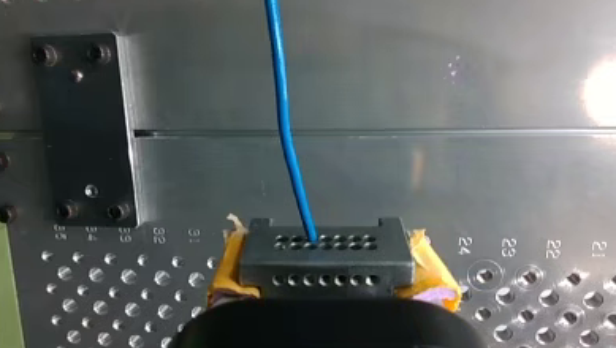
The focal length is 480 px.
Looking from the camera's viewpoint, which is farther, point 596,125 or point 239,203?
point 239,203

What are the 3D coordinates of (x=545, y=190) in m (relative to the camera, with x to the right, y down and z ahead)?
(0.110, 0.008, 0.219)

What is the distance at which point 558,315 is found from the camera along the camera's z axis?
0.229 m

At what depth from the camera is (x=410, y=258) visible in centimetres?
11.6

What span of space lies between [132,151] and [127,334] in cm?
10.9

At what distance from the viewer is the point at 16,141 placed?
10.41 inches

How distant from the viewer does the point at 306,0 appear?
8.72 inches

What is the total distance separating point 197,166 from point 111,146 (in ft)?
0.150

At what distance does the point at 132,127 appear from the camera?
9.82 inches

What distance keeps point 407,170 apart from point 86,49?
0.170m

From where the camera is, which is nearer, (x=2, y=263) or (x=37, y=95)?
(x=37, y=95)

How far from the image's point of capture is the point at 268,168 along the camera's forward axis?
24.1 centimetres

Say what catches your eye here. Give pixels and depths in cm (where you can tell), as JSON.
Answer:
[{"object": "blue cable", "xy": [285, 121]}, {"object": "dark bolted plate", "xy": [83, 127], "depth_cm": 25.1}]

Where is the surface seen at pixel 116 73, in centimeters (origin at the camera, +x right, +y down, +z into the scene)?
(-9.5, -5.0, 24.1)

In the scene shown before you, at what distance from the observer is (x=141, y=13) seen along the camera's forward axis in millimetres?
237

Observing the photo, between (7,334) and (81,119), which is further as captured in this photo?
(7,334)

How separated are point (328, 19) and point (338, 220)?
97mm

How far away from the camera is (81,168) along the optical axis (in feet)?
0.841
